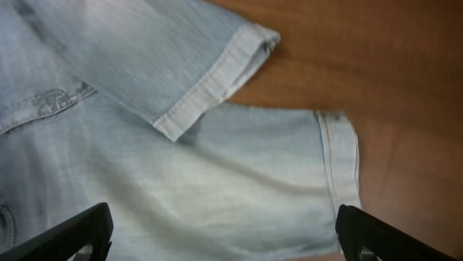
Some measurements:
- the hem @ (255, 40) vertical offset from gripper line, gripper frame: up: 5.0 centimeters
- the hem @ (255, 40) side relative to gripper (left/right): right
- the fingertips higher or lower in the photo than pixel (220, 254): higher
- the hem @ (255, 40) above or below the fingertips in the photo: above
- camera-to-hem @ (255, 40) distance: 31.1 centimeters
